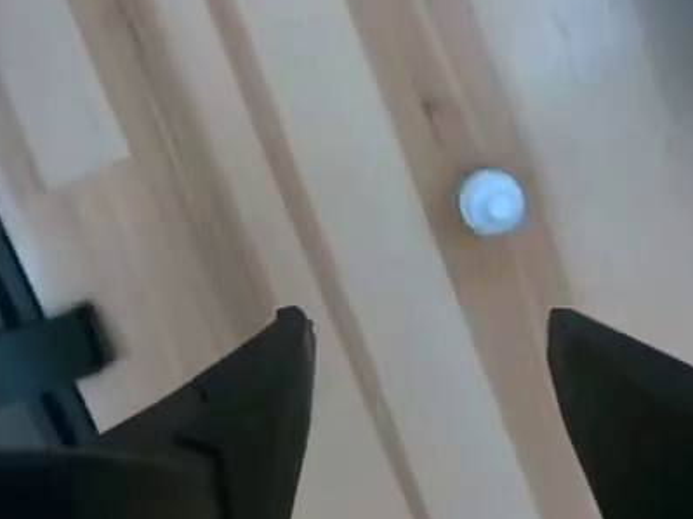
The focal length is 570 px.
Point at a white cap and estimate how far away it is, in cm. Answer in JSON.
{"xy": [490, 197], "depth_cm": 15.1}
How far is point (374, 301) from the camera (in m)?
0.20
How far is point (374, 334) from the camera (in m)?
0.20
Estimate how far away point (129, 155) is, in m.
0.20
